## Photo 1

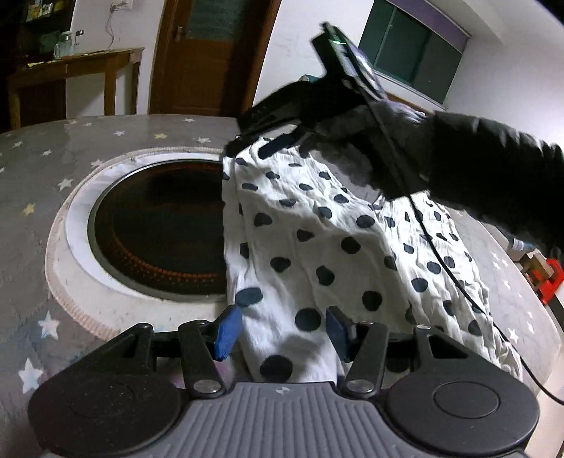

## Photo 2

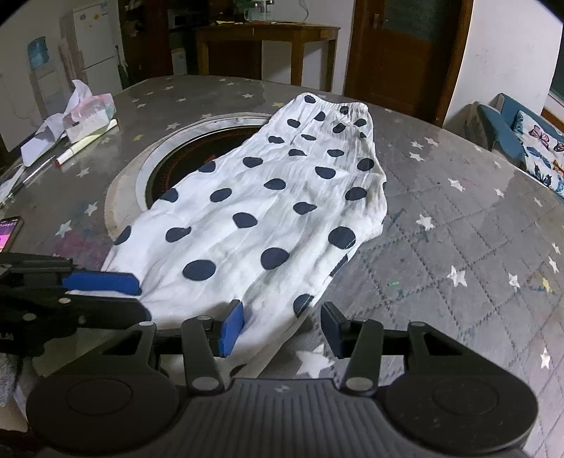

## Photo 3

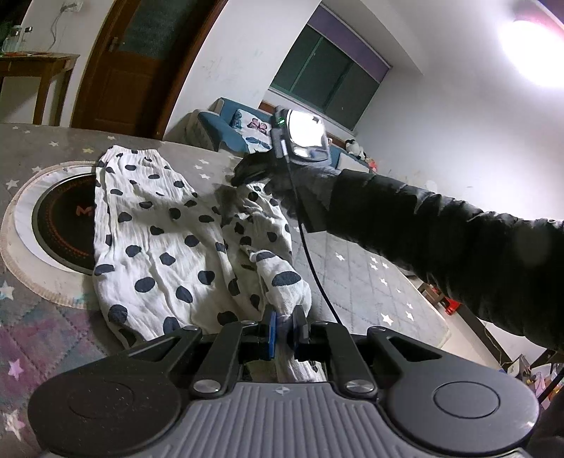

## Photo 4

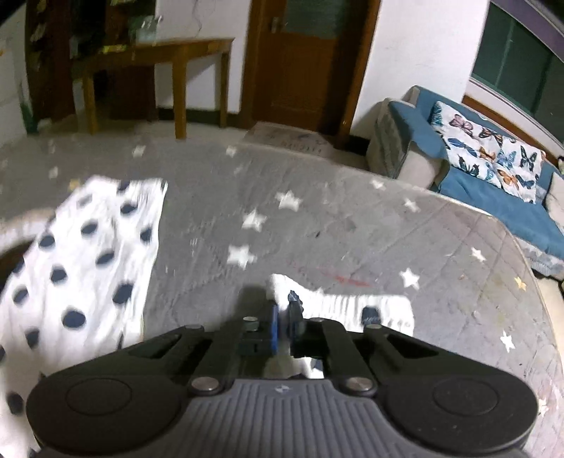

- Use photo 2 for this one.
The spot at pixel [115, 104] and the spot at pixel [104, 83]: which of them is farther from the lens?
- The spot at pixel [104, 83]
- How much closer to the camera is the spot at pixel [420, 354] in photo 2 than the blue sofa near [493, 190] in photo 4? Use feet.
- 3.9 feet
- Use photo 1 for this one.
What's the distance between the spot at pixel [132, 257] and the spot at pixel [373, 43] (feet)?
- 11.2 feet
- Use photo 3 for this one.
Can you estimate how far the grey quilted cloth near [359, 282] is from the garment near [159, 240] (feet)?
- 1.1 feet
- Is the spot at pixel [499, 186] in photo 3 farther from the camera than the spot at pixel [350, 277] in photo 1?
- Yep
